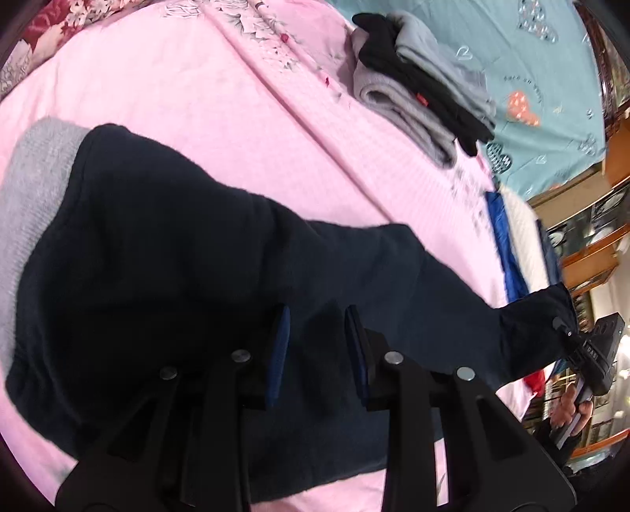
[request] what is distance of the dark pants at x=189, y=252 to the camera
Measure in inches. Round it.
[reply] Estimated at 4 inches.
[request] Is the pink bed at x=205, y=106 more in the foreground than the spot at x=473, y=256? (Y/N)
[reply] Y
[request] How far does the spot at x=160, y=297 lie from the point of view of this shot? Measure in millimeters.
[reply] 91 millimeters, roughly.
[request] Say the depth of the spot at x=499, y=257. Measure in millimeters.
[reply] Roughly 510 millimeters from the viewpoint.
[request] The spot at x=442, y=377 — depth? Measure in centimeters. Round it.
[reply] Around 7 centimeters.
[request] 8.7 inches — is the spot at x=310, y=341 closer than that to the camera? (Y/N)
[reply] Y
